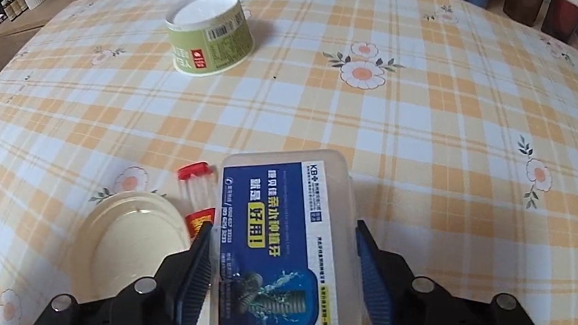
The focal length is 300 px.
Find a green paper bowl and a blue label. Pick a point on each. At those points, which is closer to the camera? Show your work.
Green paper bowl: at (211, 34), depth ≈ 23.7 cm
Blue label: at (284, 247), depth ≈ 10.2 cm
Comparison: 10.2 < 23.7
Answer: blue label
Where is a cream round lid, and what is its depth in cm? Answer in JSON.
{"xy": [134, 242], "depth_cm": 17.5}
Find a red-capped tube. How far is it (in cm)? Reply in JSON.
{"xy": [197, 189], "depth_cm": 19.5}
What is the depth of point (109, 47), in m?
0.33
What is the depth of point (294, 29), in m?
0.30
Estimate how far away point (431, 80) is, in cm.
24.1
